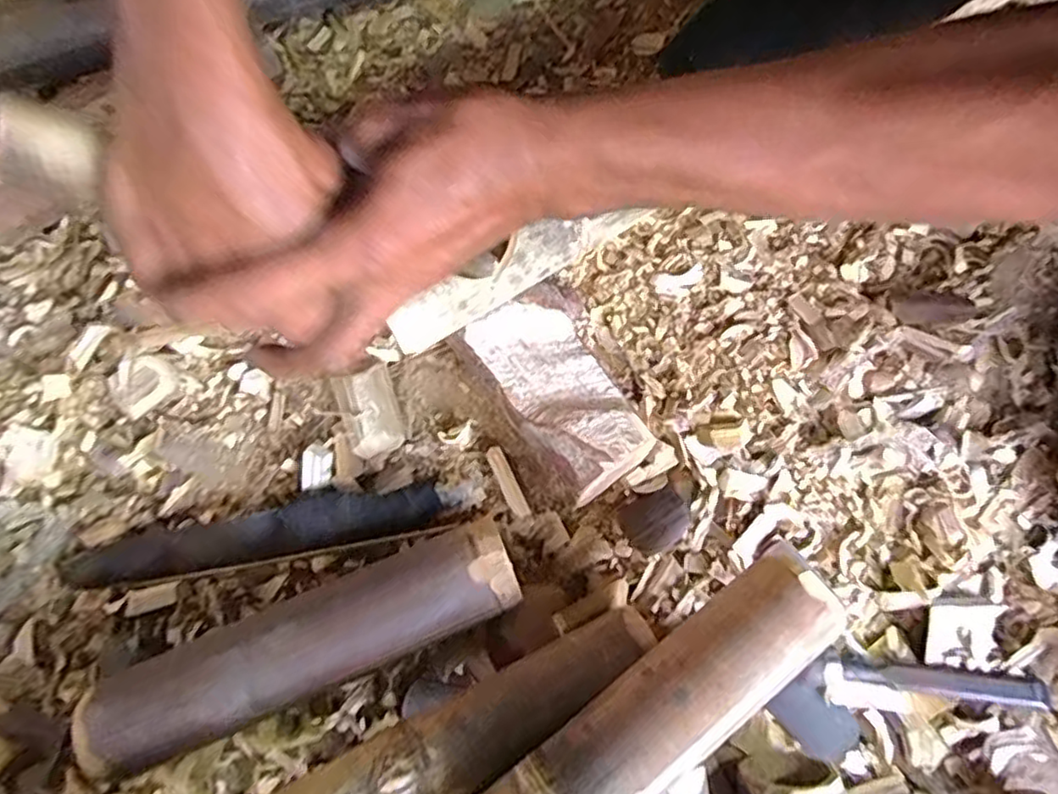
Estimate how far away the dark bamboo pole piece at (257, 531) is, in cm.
45.8
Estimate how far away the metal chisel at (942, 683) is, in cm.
43.0
